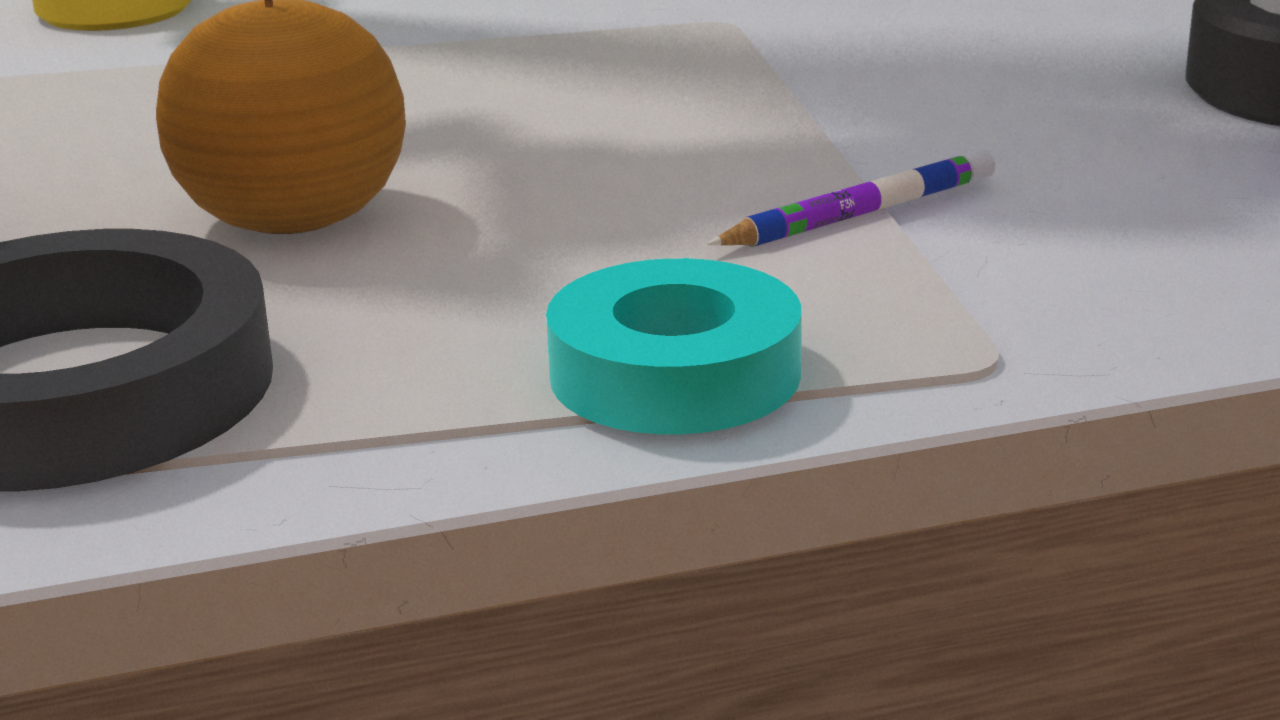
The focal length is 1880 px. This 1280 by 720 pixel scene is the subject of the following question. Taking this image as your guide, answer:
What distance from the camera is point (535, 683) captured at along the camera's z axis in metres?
1.385

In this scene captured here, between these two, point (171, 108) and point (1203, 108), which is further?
point (1203, 108)

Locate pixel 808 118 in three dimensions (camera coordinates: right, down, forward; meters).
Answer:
(0.061, -0.087, 0.676)

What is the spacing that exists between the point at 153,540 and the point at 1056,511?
1.240m

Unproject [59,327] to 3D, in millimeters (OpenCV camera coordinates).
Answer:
(-164, -9, 531)

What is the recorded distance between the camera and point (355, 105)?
559 millimetres

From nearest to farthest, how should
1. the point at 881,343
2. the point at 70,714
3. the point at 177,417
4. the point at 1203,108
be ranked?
the point at 177,417, the point at 881,343, the point at 1203,108, the point at 70,714

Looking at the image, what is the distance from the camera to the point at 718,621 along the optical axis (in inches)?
57.09

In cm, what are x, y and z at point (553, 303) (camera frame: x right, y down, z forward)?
(-2.3, -1.5, 49.4)

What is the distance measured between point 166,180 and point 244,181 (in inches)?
3.66

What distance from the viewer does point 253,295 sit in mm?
492

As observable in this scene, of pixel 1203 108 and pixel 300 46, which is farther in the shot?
pixel 1203 108

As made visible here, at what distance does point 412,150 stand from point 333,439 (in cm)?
20.9

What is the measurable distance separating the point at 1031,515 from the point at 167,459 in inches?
47.43

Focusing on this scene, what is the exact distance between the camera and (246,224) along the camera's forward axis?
0.574 m

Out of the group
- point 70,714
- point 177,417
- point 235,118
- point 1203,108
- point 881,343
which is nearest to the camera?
point 177,417

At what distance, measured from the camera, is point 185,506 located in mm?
449

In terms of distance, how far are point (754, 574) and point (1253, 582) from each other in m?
0.392

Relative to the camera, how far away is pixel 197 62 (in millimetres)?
556

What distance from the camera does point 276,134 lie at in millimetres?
549

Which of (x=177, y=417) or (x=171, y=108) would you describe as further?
(x=171, y=108)

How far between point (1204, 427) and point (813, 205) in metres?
0.145

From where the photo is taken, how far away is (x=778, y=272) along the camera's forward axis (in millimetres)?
555
